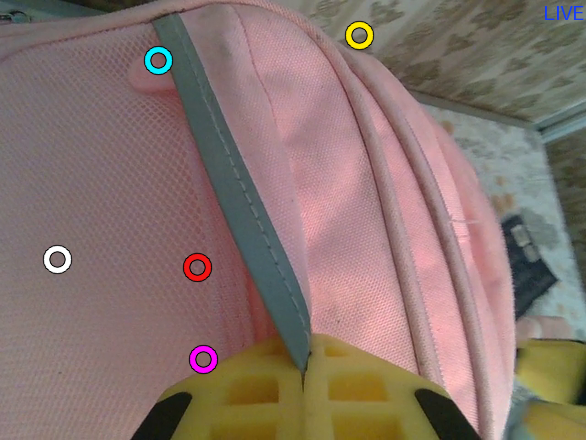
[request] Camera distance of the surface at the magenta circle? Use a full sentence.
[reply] From the look of it, the surface at the magenta circle is 0.101 metres from the camera.
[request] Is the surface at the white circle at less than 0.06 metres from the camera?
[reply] no
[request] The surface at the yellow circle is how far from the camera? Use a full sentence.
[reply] Looking through the camera, the surface at the yellow circle is about 0.471 metres away.
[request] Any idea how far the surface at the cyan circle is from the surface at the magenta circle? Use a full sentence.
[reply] Between the surface at the cyan circle and the surface at the magenta circle, the distance is 0.087 metres.
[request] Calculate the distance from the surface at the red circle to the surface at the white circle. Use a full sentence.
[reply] The straight-line distance between the surface at the red circle and the surface at the white circle is 0.039 metres.
